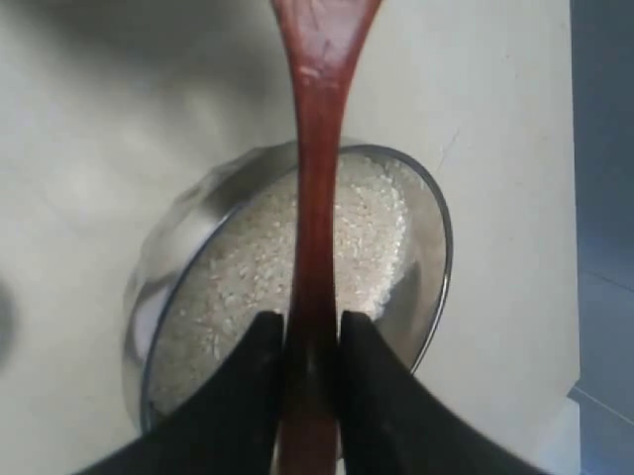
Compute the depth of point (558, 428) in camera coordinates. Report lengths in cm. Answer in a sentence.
That's 61.9 cm.

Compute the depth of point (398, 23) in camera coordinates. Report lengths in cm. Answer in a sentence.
That's 24.0 cm.

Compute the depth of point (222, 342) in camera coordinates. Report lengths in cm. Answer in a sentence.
That's 17.8 cm.

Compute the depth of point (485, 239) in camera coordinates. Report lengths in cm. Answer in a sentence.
That's 36.0 cm.

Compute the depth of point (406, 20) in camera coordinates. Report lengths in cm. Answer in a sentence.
That's 24.3 cm.

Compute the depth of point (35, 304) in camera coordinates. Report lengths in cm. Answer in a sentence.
That's 17.2 cm.

